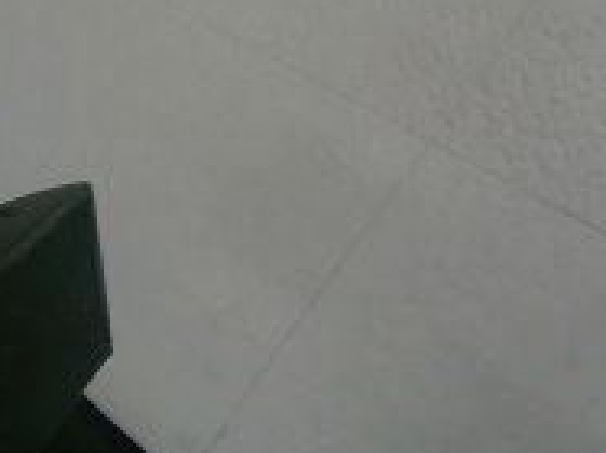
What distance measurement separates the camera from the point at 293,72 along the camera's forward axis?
8.67 inches

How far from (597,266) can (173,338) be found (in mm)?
113

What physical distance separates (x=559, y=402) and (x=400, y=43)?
115 millimetres

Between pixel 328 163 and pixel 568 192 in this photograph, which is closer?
pixel 568 192

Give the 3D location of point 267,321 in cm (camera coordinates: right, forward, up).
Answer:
(-0.9, 19.1, -2.5)

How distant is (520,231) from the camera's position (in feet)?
0.59

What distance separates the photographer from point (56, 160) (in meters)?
0.23

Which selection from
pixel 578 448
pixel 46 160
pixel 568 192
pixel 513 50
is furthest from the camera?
pixel 46 160

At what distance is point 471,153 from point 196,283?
0.277ft

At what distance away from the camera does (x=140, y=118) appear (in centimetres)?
22.9

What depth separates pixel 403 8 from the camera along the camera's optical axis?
0.22 meters

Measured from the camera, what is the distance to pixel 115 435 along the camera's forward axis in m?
0.19

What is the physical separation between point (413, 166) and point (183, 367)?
0.269ft

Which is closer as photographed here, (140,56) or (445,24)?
(445,24)

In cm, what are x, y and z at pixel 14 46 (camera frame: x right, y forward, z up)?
(-10.1, 25.6, 6.4)

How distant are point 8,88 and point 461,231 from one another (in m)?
0.16

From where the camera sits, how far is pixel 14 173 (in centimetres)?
23.4

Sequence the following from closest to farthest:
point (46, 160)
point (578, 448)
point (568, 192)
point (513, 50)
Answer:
point (578, 448) → point (568, 192) → point (513, 50) → point (46, 160)

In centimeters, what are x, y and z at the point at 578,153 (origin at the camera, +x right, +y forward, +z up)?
(7.5, 18.5, 2.0)

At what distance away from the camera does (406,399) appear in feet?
0.57

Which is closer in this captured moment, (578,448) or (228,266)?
(578,448)

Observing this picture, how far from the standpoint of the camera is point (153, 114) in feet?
0.75

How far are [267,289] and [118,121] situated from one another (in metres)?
0.08
